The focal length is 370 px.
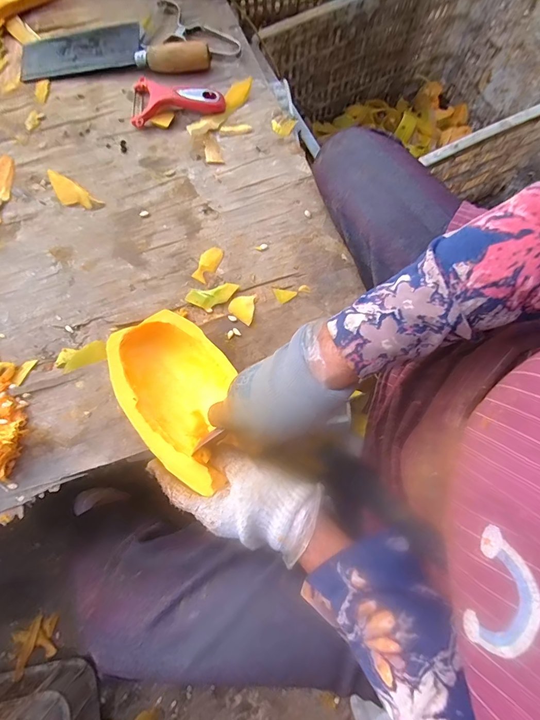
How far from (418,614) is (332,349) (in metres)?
0.209

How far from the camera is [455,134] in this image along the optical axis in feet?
2.815

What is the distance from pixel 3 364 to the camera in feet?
1.453

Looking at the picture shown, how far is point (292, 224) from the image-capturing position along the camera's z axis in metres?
0.477

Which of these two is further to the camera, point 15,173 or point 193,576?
point 15,173

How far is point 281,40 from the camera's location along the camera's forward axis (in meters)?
0.668

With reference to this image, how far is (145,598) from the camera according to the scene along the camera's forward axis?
327 millimetres

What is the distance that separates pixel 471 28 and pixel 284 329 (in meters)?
0.862

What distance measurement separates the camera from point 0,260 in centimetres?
47.4

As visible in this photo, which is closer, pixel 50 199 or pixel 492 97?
pixel 50 199

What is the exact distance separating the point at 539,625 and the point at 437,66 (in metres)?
1.111

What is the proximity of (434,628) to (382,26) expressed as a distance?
975 mm

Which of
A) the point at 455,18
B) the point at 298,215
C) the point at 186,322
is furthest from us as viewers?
the point at 455,18

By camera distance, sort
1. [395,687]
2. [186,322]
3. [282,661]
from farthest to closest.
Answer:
1. [186,322]
2. [282,661]
3. [395,687]

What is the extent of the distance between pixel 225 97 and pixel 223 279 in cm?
27.3

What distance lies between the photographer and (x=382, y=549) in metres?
0.308

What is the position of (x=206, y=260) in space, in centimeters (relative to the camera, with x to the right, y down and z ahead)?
(-8.0, -12.4, 46.7)

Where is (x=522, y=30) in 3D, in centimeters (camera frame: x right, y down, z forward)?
(48.6, -63.5, 71.9)

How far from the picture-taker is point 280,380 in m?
0.286

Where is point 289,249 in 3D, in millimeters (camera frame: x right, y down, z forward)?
(24, -140, 473)

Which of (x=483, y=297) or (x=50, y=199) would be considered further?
(x=50, y=199)

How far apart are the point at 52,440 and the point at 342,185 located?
448 millimetres

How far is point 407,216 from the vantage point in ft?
1.321
